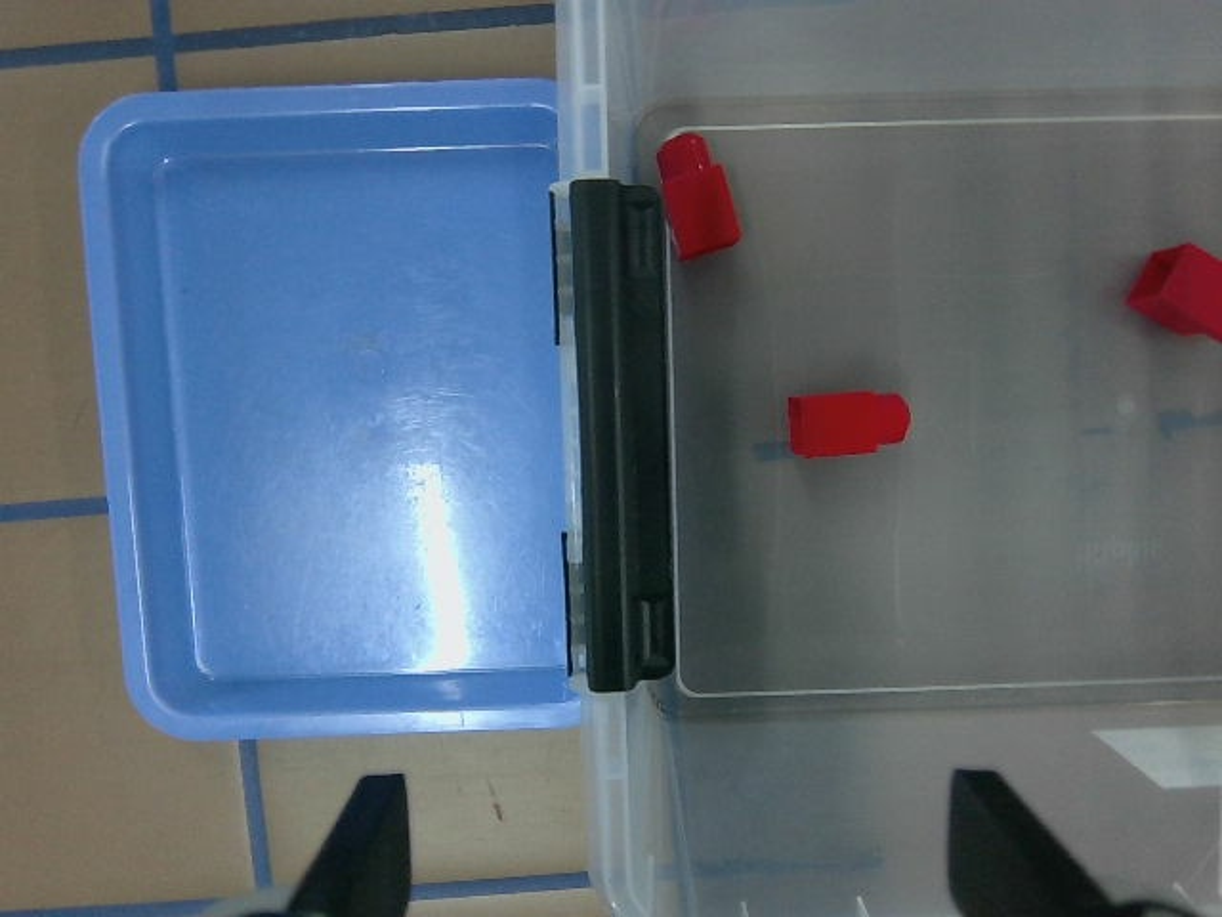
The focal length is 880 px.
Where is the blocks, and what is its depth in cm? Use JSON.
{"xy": [850, 423], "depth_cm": 44.7}
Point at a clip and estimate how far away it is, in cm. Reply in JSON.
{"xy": [621, 430], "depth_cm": 30.9}
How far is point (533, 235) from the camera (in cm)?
47.2
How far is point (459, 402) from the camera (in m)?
0.481
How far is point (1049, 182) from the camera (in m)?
0.468
